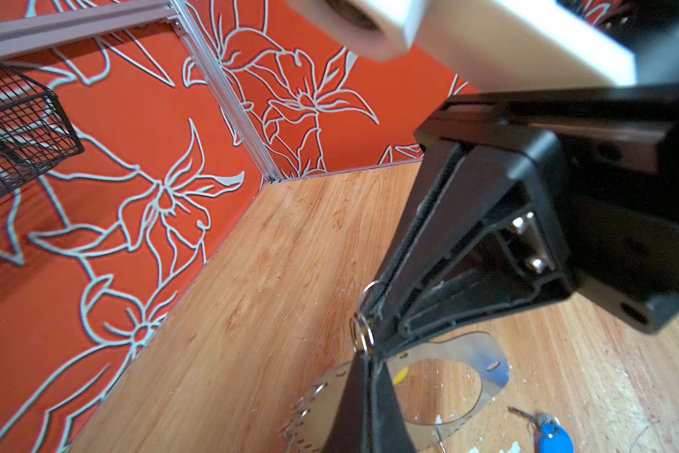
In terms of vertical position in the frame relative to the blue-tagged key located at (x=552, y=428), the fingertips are further up.
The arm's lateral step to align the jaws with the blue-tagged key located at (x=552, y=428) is 6 inches to the right.
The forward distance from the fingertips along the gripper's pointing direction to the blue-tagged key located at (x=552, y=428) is 2 inches.
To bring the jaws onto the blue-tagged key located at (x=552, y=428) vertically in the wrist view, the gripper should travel 6 inches down.
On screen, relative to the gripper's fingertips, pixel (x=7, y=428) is lower.
